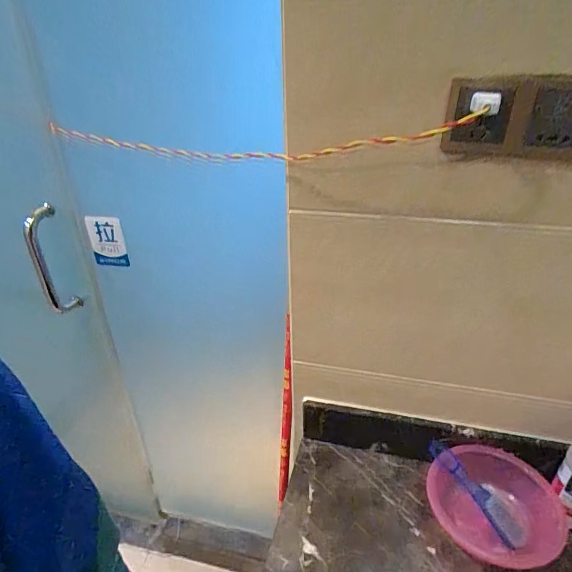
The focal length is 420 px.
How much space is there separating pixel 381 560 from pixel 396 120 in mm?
744

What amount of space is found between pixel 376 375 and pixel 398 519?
24.0 centimetres

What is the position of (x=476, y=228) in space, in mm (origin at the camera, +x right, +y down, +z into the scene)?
(270, -81, 599)

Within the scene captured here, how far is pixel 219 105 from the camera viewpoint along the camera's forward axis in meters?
0.60

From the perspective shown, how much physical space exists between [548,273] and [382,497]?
0.47 meters

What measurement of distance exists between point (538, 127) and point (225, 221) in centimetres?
50.3

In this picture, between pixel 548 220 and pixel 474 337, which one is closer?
pixel 548 220

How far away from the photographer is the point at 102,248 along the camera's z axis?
2.912ft

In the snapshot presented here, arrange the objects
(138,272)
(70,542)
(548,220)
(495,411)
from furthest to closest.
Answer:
(138,272) → (495,411) → (548,220) → (70,542)

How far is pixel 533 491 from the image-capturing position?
683 mm

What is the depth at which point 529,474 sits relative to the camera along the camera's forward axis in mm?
697

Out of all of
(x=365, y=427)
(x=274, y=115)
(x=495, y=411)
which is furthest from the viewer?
(x=365, y=427)

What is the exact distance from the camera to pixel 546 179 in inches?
21.02

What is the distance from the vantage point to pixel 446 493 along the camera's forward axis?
0.71 metres

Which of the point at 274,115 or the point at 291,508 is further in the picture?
the point at 291,508

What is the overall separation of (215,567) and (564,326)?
3.876 feet

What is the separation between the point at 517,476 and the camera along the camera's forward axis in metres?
0.70

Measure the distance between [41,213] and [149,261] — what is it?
0.24 metres

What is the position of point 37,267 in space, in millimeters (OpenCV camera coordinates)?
(-568, -42, 963)

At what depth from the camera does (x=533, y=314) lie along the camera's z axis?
2.195 ft

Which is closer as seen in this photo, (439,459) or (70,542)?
(70,542)

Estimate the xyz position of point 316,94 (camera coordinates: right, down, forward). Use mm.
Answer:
(48, -302, 667)

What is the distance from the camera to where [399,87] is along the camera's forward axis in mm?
660
